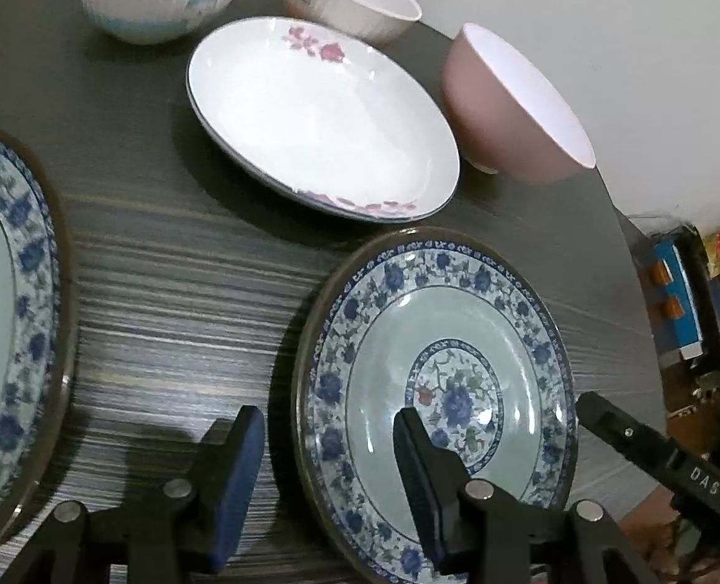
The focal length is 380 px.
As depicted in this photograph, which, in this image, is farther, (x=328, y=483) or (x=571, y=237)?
(x=571, y=237)

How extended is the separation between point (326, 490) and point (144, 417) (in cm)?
7.3

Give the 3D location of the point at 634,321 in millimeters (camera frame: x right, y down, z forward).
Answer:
(360, 33, 403)

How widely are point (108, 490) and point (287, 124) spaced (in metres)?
0.203

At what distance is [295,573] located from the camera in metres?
0.123

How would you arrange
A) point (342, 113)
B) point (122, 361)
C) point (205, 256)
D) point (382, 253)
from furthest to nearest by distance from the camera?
1. point (342, 113)
2. point (382, 253)
3. point (205, 256)
4. point (122, 361)

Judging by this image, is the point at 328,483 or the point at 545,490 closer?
the point at 328,483

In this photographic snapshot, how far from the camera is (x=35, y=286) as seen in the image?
101mm

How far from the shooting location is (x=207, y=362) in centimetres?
14.0

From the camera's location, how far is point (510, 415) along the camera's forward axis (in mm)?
204

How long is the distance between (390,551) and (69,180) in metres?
0.218

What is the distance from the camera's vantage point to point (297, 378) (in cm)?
13.4

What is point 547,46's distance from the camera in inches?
16.51

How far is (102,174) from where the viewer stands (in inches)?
5.59

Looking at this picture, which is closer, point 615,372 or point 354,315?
point 354,315

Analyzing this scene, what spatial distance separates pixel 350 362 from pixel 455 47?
0.752ft

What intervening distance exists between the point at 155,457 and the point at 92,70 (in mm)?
216

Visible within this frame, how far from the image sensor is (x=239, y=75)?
19.1 centimetres

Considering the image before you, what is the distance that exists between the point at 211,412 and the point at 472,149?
0.250m

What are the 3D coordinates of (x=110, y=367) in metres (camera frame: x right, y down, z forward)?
(-0.093, 0.027, 0.119)

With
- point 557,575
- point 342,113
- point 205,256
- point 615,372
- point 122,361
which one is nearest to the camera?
point 557,575

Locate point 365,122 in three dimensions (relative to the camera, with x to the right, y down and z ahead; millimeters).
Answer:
(5, -113, 236)

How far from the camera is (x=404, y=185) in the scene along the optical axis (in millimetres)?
222
